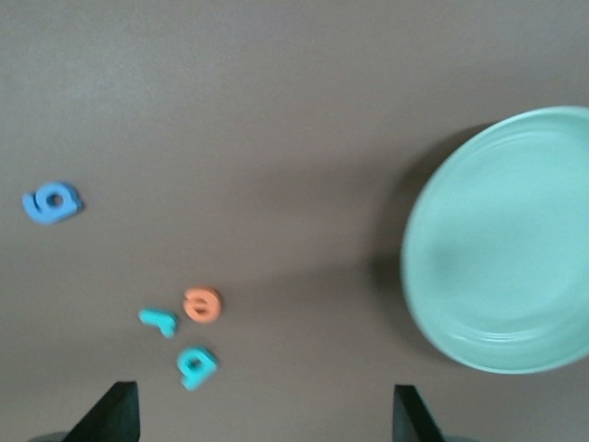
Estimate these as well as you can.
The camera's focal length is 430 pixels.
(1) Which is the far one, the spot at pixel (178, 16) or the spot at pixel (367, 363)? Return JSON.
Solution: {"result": "spot at pixel (367, 363)"}
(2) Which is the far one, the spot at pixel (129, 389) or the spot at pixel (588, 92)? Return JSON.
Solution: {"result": "spot at pixel (588, 92)"}
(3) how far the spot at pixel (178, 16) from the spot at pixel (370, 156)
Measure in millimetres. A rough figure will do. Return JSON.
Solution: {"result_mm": 156}
